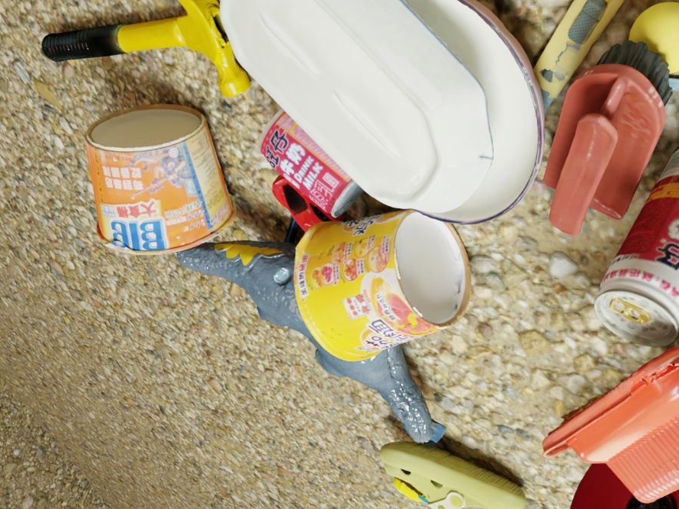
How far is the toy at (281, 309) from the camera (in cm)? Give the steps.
Edge pixels: (198, 246), (444, 431)
Actual span parallel to the image plane ≈ 33.4 cm
Span in the image = √((444 - 198)² + (431 - 246)²) = 308 px
Focal length ≈ 700 px
Depth = focal length · actual span / span in the image = 700 · 33.4 / 308 = 75.9 cm
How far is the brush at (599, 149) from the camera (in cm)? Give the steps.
Edge pixels: (629, 41), (576, 234)
Actual span parallel to the image plane ≈ 12.6 cm
Span in the image = √((629 - 576)² + (234 - 41)²) = 200 px
Depth = focal length · actual span / span in the image = 700 · 12.6 / 200 = 44.1 cm
